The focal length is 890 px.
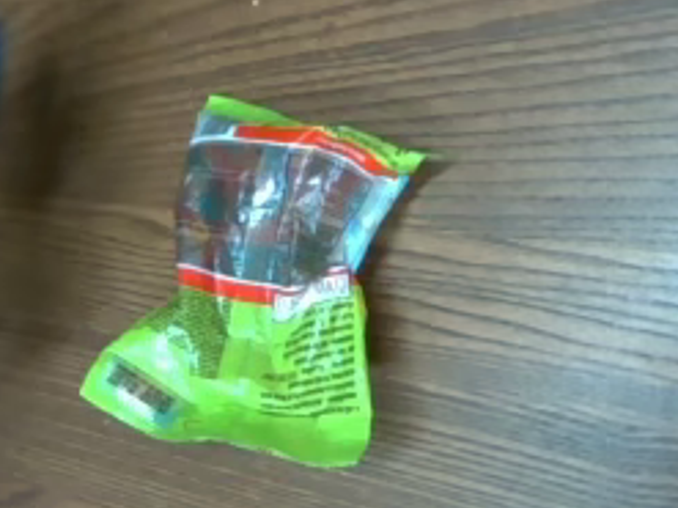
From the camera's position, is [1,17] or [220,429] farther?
[1,17]

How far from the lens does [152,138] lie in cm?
49.5

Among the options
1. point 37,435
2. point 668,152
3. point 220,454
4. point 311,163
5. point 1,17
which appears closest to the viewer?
point 668,152

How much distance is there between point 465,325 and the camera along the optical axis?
41.0cm

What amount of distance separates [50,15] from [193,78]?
12.1cm

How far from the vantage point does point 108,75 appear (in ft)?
1.685

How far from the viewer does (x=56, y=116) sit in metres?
0.528

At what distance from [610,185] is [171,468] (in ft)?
0.866

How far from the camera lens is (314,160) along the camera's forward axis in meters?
0.407

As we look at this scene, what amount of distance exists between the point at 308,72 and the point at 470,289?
14.1 centimetres

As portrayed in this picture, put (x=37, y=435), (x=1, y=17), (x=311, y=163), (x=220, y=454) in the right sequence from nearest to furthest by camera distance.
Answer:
(x=311, y=163)
(x=220, y=454)
(x=37, y=435)
(x=1, y=17)

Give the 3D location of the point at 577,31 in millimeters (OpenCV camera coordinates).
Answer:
(108, -101, 395)

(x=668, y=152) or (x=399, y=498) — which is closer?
(x=668, y=152)

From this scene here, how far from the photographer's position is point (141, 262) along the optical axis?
49.1cm

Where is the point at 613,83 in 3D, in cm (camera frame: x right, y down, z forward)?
(12.1, -7.5, 38.7)

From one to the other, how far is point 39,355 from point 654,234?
0.343m

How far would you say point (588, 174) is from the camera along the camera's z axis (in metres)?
0.390

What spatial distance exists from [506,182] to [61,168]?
0.268 meters

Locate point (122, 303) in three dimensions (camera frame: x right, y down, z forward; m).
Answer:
(-0.120, 0.027, 0.495)

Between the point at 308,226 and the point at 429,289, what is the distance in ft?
0.209

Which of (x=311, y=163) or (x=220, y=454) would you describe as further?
(x=220, y=454)

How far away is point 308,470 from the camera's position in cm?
43.9

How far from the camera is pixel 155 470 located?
0.478 meters
